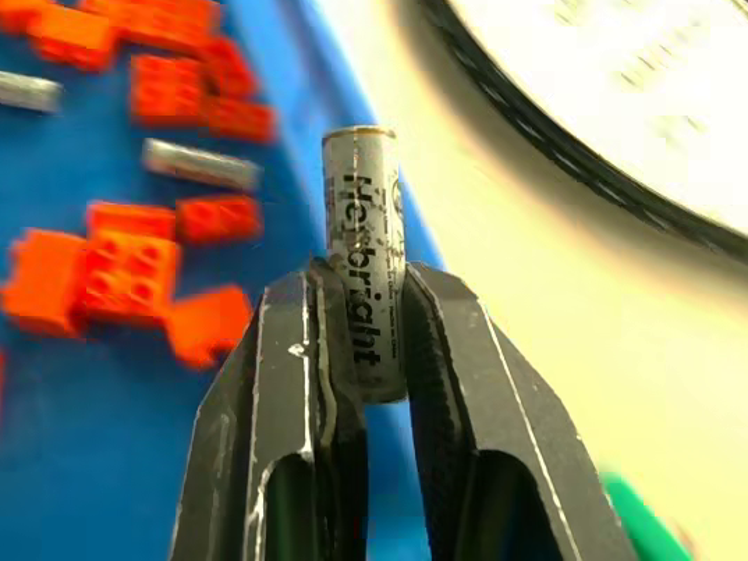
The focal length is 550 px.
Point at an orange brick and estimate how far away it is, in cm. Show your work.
Position in the image: (38, 297)
Edge pixels: (37, 332), (44, 231)
Apparent size = sqrt((44 - 37)**2 + (332 - 231)**2) = 101 px
Physical size ~ 3.5 cm
Distance from the camera = focal length * physical size / apparent size = 550 * 3.5 / 101 = 19.1 cm
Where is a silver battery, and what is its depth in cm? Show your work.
Position in the image: (165, 157)
Edge pixels: (143, 153), (259, 179)
Apparent size = sqrt((259 - 143)**2 + (179 - 153)**2) = 119 px
Physical size ~ 4.8 cm
Distance from the camera = focal length * physical size / apparent size = 550 * 4.8 / 119 = 22.2 cm
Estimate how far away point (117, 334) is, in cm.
19.7
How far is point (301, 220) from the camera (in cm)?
23.1
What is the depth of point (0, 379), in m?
0.184
